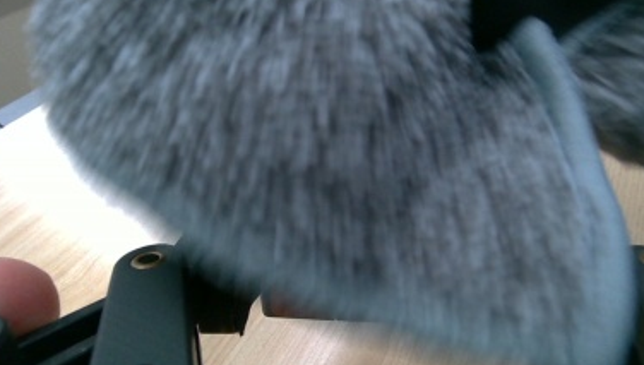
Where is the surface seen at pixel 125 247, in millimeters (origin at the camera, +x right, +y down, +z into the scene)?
(-130, 43, 252)

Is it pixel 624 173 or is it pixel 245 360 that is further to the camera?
pixel 624 173

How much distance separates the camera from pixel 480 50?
0.067 m

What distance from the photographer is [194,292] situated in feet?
0.296

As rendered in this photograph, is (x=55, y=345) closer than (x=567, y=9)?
No

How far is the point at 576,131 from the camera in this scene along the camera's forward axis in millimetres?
63

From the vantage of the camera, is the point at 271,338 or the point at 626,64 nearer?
the point at 626,64

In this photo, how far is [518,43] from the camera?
6.6 centimetres

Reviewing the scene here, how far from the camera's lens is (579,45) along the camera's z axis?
6.6 cm

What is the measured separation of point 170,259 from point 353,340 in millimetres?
114

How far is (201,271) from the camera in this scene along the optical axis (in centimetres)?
9.2

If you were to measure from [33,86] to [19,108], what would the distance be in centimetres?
8.7

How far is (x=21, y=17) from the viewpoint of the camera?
1.216 m

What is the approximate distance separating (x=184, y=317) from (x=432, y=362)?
12.9cm

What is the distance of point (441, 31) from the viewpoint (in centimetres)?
5.9

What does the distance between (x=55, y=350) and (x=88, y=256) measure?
196mm

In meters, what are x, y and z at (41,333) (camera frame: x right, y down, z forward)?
(-0.061, 0.033, 0.083)

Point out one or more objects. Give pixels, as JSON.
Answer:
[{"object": "cloth", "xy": [334, 165]}]
